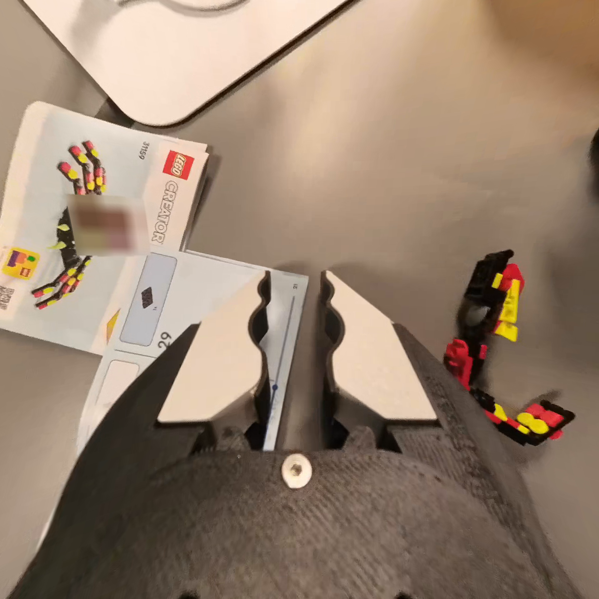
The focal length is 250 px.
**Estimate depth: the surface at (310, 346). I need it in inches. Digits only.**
6.2

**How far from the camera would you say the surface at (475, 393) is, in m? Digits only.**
0.148

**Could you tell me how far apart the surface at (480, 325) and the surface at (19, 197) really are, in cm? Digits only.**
27.7

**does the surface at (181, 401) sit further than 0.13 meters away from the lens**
no

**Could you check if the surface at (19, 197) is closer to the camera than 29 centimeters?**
yes

